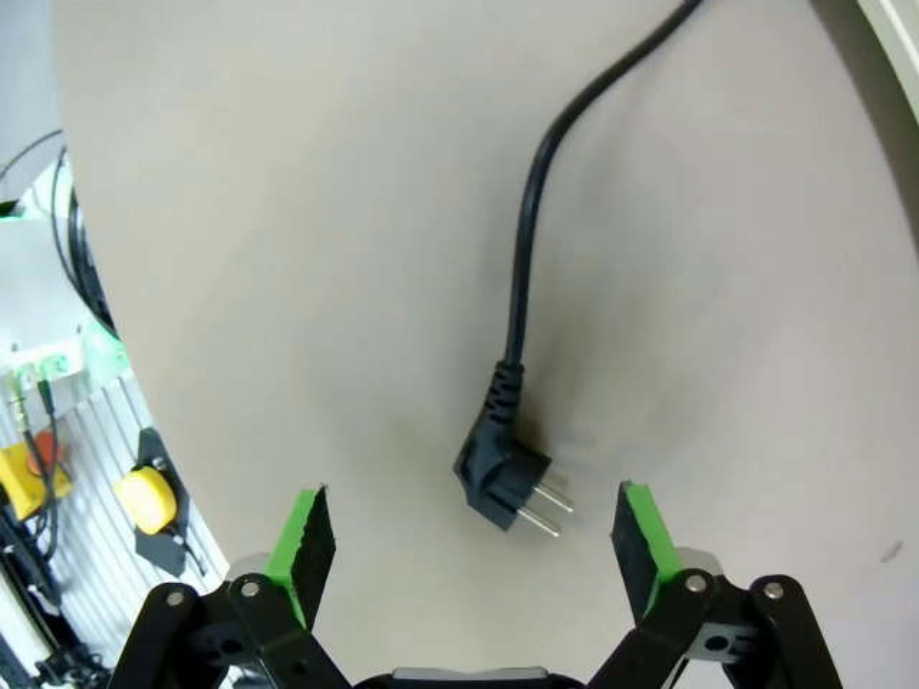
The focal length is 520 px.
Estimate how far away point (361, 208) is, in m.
0.219
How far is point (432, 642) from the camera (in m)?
0.252
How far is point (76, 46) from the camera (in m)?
0.227
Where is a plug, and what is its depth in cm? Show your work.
Location: (498, 472)
Endpoints: (455, 475), (530, 448)
Apparent size = √((530 - 455)² + (475 - 448)²) = 80 px
Physical size ≈ 3.2 cm
Depth = focal length × physical size / apparent size = 520 × 3.2 / 80 = 20.8 cm
